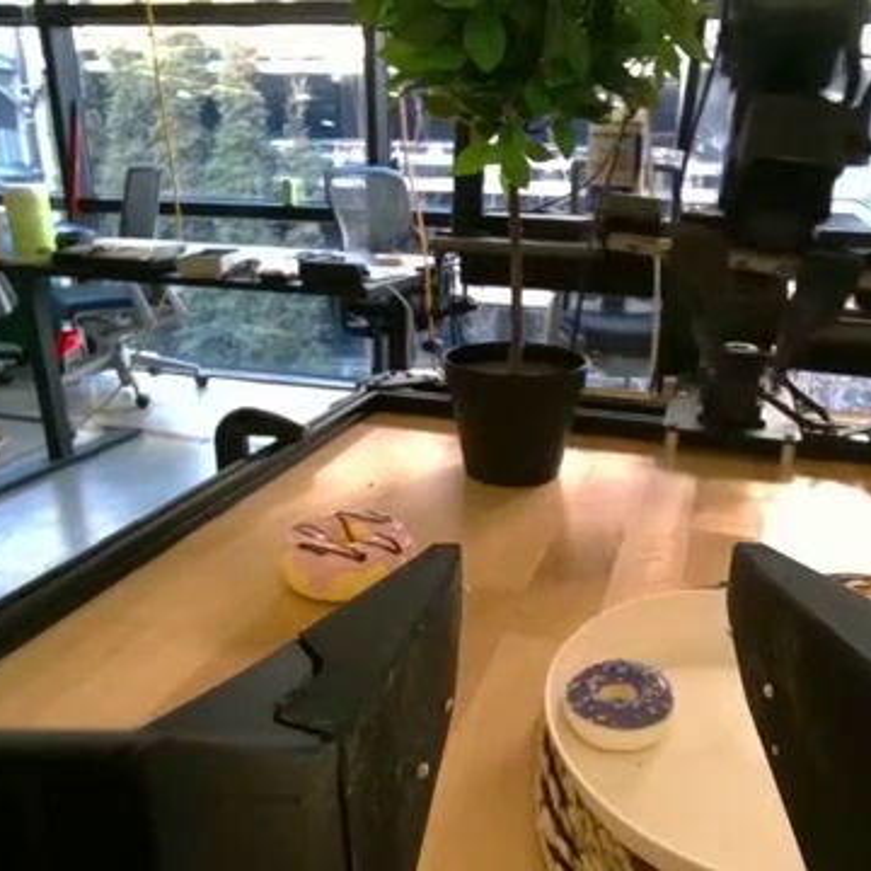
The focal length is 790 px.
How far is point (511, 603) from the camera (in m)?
0.44
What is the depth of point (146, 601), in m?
0.43
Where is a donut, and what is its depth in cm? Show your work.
Pixel: (618, 700)
Endpoints: (565, 694), (671, 716)
Apparent size = √((671 − 565)² + (716 − 694)²) = 108 px
Real size ≈ 4.4 cm
Depth = focal length × real size / apparent size = 790 × 4.4 / 108 = 32.2 cm
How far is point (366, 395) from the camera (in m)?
0.78
